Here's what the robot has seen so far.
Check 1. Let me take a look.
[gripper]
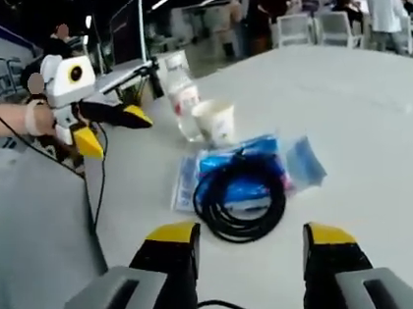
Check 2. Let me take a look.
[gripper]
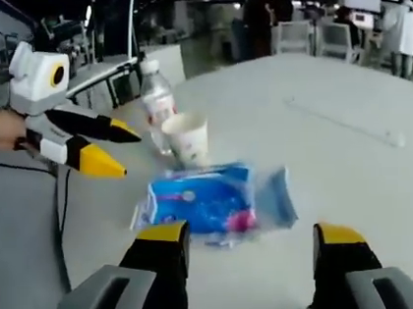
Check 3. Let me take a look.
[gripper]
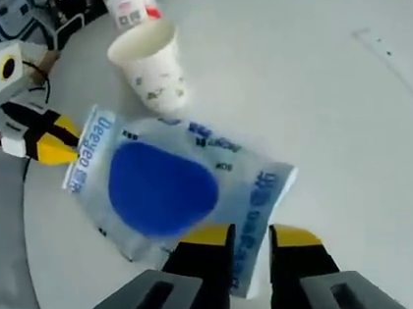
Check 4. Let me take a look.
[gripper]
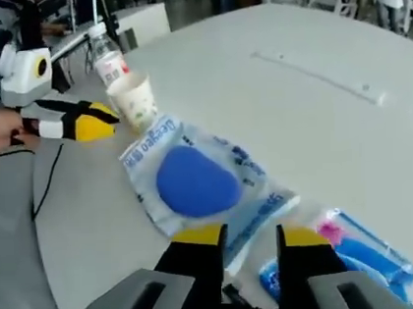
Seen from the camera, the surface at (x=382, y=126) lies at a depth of 22.3 centimetres.
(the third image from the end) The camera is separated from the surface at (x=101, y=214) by 30.0 centimetres.
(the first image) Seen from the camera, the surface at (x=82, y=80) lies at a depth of 25.4 centimetres.
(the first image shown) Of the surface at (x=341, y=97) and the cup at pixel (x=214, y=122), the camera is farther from the surface at (x=341, y=97).
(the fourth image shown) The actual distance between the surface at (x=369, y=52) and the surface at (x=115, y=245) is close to 65.8 centimetres.
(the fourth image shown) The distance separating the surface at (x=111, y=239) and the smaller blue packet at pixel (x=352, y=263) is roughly 24.7 centimetres.
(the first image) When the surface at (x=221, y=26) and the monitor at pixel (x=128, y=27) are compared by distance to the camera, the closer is the monitor at pixel (x=128, y=27).
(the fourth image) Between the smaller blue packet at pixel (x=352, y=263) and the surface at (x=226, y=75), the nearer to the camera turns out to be the smaller blue packet at pixel (x=352, y=263).
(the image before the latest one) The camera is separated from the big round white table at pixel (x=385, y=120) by 15.5 centimetres.
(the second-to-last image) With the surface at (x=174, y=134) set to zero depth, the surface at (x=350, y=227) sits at -6.7 centimetres.
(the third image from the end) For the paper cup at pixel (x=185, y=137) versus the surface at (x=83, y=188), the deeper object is the surface at (x=83, y=188).
